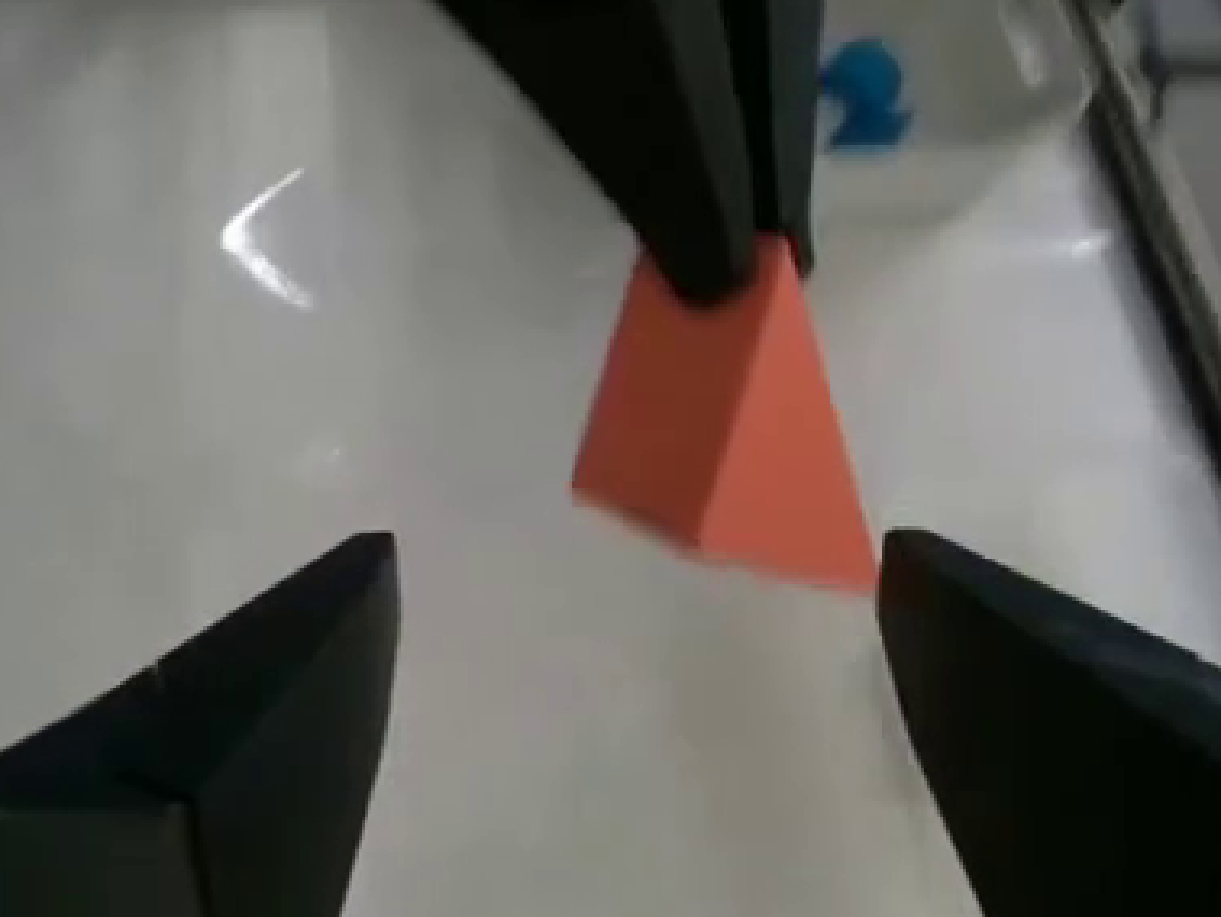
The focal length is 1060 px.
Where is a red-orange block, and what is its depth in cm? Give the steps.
Location: (712, 453)
Edges: (716, 560), (794, 263)
Span in pixels = sqrt((794 - 716)^2 + (560 - 263)^2) = 307 px
Physical span ≈ 3.8 cm
Depth = focal length * physical span / span in pixels = 1060 * 3.8 / 307 = 13.1 cm
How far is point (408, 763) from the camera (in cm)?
38.9
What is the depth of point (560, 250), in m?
0.48
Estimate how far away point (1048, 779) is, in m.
0.08
